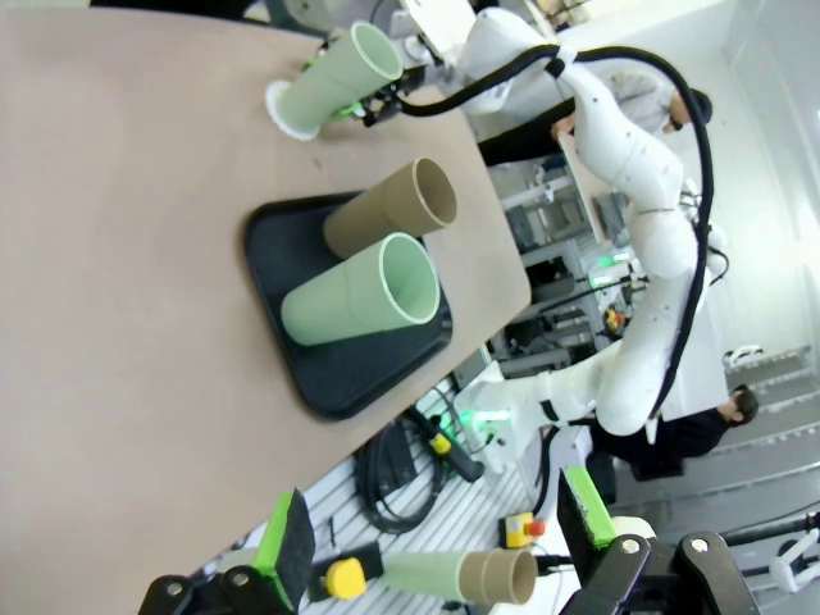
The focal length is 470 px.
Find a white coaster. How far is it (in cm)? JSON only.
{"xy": [274, 90], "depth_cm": 56.7}
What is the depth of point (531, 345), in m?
2.728
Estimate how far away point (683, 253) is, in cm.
59.1
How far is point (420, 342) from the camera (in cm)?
69.1
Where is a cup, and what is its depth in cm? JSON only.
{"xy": [414, 201], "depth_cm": 49.5}
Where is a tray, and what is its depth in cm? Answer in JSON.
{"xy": [340, 377], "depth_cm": 54.8}
